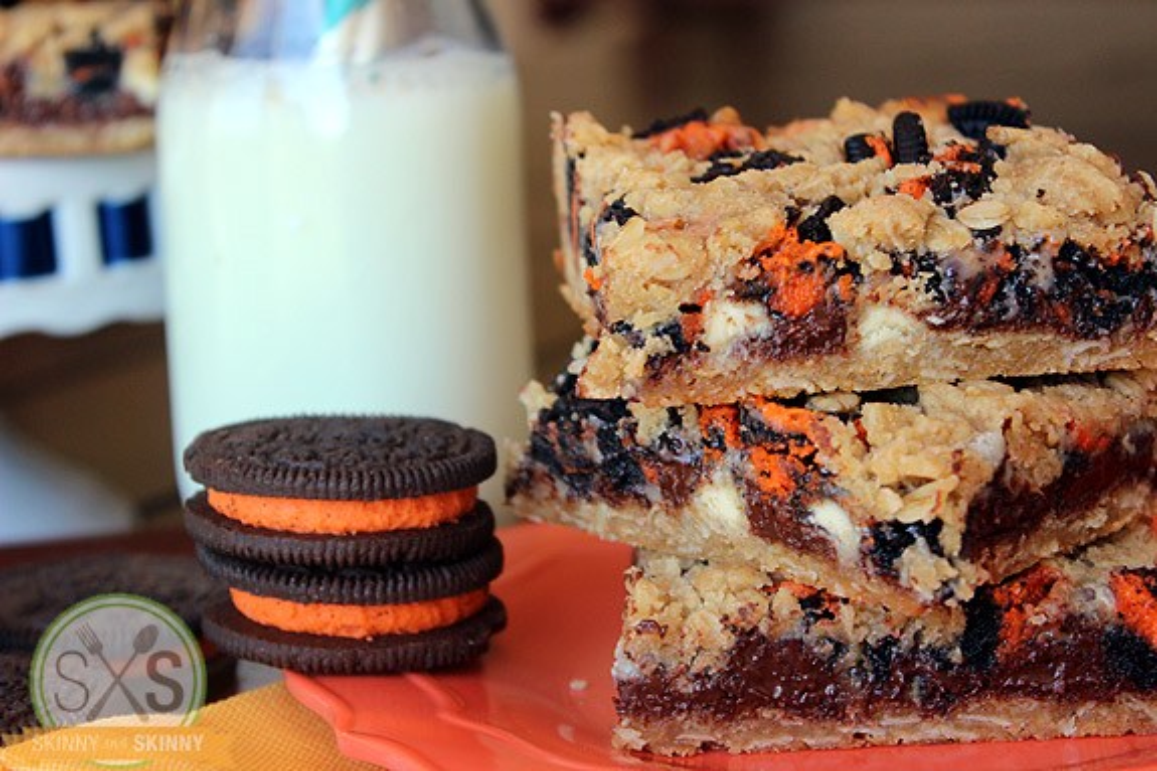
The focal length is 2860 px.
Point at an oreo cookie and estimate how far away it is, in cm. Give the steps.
Position in the image: (347, 540)
Endpoints: (186, 504), (496, 576)
Span in the image = √((496 − 186)² + (576 − 504)²) = 318 px
Actual span ≈ 4.7 cm
Depth = focal length × actual span ÷ span in the image = 2860 × 4.7 ÷ 318 = 42.3 cm
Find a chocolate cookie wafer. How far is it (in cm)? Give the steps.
Position in the image: (339, 546)
Endpoints: (194, 538), (487, 542)
Span in the image = √((487 − 194)² + (542 − 538)²) = 293 px
Actual span ≈ 4.3 cm
Depth = focal length × actual span ÷ span in the image = 2860 × 4.3 ÷ 293 = 42.0 cm
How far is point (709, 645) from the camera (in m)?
0.409
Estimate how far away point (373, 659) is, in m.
0.418
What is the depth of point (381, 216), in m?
0.513
